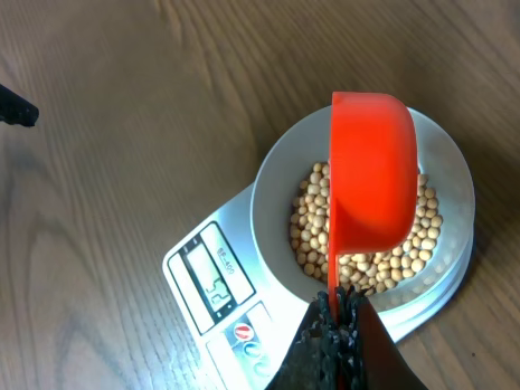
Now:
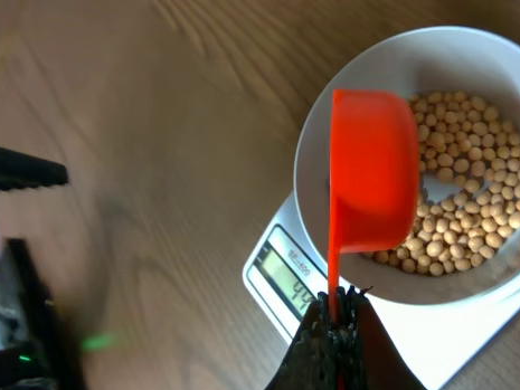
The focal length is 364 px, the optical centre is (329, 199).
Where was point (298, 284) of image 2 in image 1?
[218, 280]
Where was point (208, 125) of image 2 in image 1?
[165, 110]
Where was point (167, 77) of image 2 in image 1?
[134, 51]
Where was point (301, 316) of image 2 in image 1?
[213, 311]
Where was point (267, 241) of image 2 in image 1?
[199, 235]
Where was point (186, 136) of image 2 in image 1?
[138, 113]
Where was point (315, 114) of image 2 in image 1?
[286, 138]
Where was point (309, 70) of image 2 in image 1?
[279, 95]
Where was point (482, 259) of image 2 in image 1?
[384, 288]
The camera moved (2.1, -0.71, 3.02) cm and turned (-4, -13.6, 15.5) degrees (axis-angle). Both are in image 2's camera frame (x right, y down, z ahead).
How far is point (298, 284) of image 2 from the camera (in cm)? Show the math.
Match in image 1: (218, 280)
Lens distortion: small
With the camera's turn undone = (218, 280) rotated by (4, 13.6, -15.5) degrees = (328, 265)
Shift in x = 328 - 298 = 30 px
Pixels from centre = 328 - 329 = -1 px
Depth = (focal length * move right - pixels from centre * move ahead) / shift = (364 * 2.1 - (-1) * 3.02) / 30 = (764.4 - (-3.02)) / 30 = 767.42 / 30 = 25.6 cm
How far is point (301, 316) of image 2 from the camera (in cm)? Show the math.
Match in image 1: (213, 311)
Lens distortion: small
With the camera's turn undone = (213, 311) rotated by (4, 13.6, -15.5) degrees = (332, 294)
Shift in x = 332 - 301 = 31 px
Pixels from centre = 332 - 329 = 3 px
Depth = (focal length * move right - pixels from centre * move ahead) / shift = (364 * 2.1 - 3 * 3.02) / 31 = (764.4 - 9.06) / 31 = 755.34 / 31 = 24.4 cm
